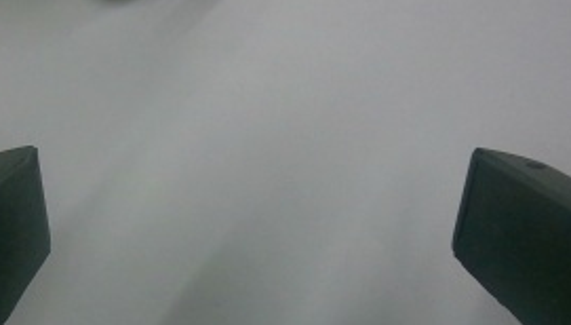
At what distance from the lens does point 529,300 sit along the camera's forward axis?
0.274 feet

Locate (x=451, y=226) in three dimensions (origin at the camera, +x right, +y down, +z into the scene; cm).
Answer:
(4.8, 1.9, 14.1)

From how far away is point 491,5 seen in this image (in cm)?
19.6

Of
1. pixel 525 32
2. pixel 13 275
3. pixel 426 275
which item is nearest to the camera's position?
pixel 13 275

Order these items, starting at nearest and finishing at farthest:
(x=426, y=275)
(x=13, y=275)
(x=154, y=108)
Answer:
1. (x=13, y=275)
2. (x=426, y=275)
3. (x=154, y=108)

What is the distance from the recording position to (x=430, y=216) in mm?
142

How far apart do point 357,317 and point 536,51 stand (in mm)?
122

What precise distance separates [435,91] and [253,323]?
0.103 metres

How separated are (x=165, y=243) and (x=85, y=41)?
0.102m

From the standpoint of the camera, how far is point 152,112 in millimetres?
163

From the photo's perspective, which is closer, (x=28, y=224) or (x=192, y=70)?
(x=28, y=224)

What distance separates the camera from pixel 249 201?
143 mm

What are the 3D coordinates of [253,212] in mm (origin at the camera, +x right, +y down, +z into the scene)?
(-10, 15, 142)

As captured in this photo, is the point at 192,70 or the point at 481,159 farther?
the point at 192,70

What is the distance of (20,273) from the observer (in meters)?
0.078

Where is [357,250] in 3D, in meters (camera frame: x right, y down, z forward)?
(0.020, 0.025, 0.136)

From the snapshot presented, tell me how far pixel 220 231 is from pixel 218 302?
2.2cm

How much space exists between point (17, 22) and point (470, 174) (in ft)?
0.635

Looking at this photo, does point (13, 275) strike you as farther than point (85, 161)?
No

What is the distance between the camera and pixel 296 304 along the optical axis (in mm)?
126

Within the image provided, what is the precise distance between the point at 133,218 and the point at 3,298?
6.7 centimetres

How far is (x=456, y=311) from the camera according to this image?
127mm

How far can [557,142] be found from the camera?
158 mm
